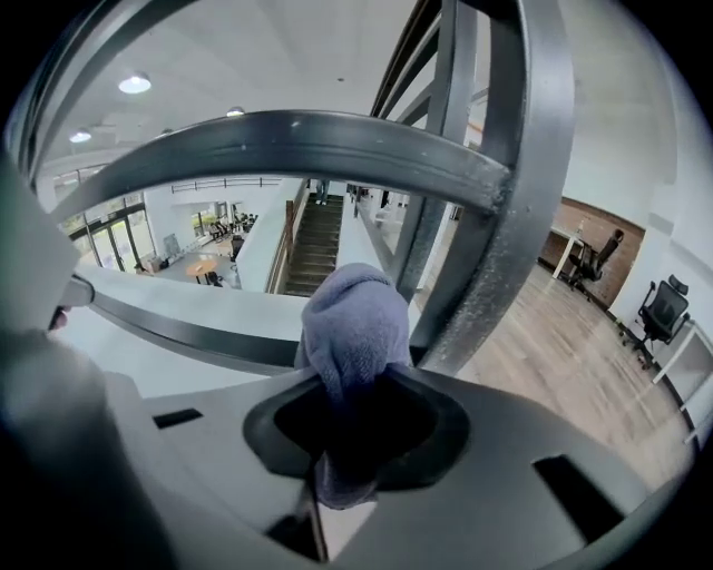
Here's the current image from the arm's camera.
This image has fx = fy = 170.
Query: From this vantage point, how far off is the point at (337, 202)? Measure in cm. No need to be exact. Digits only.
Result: 523
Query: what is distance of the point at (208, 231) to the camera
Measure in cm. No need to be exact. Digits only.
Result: 771
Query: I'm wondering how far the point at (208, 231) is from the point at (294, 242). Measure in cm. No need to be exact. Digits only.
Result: 797
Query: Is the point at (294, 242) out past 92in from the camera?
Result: yes
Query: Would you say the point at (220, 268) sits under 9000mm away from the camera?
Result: yes
